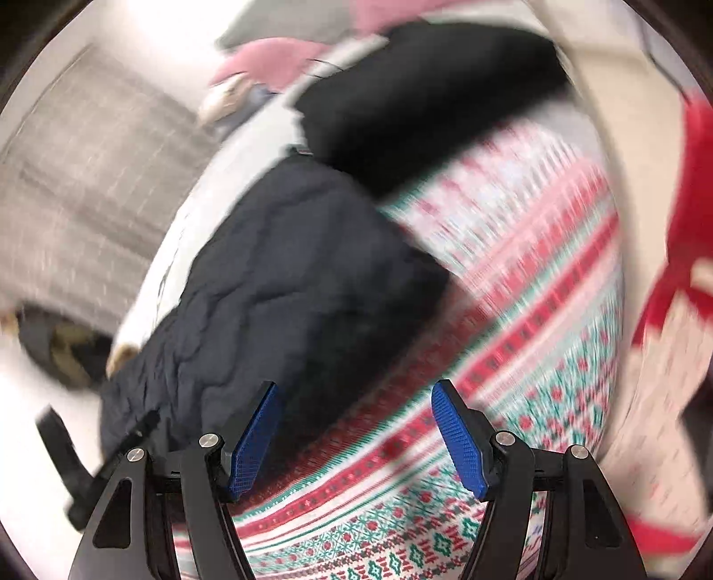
### The spot at pixel column 245, row 129 is it farther from camera than the spot at pixel column 571, row 199? Reply YES or NO.
YES

### the depth at the spot at pixel column 486, row 337? Answer in cm. Digits only.
15

### For this photo, is the spot at pixel column 137, row 352 or the spot at pixel column 300, row 539 closer to the camera?
spot at pixel column 300, row 539

### Tell me which of the spot at pixel column 483, row 470 and the spot at pixel column 429, row 461 is more distant from the lens.
spot at pixel column 429, row 461

### In three-dimensional space, how far apart are the spot at pixel column 486, row 337 and the spot at pixel column 300, row 539? Answer in cm. Digits only.
21

